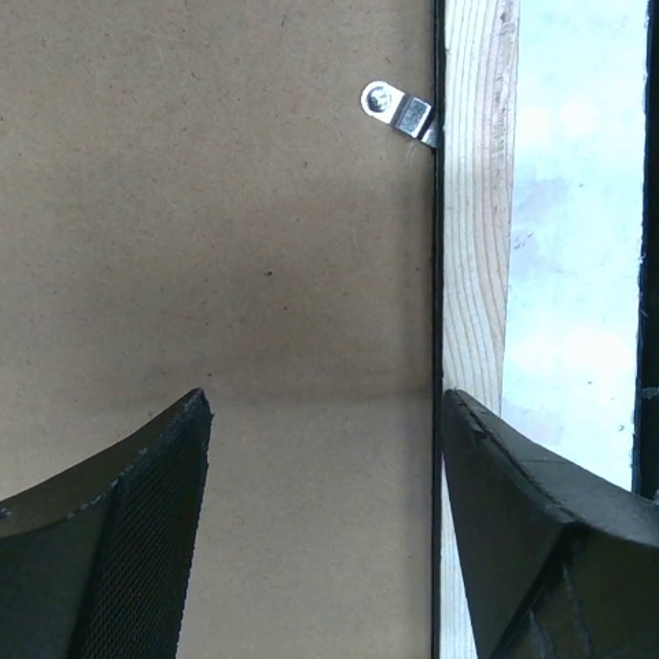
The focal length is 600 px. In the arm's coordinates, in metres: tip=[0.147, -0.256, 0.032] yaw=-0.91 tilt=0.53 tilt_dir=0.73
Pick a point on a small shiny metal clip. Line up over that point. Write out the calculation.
Small shiny metal clip: at (391, 106)
Going straight down, the gripper lands at: (329, 375)
Gap right in the picture ≈ 0.015 m
Gap up in the picture ≈ 0.071 m
Picture right, in the arm's axes = (cos(yaw), sin(yaw)) = (cos(-0.91), sin(-0.91)) = (0.614, -0.790)
Picture up, in the arm's axes = (-sin(yaw), cos(yaw)) = (0.790, 0.614)
Move = gap right × picture right + gap up × picture up = 0.015 × (0.614, -0.790) + 0.071 × (0.790, 0.614) = (0.065, 0.032) m
Goal = tip + move = (0.147, -0.256) + (0.065, 0.032) = (0.212, -0.224) m
Length of the move = √(0.065² + 0.032²) = 0.072 m
Lined up to begin with (within 0.02 m)? 0.072 ≥ 0.02, so no
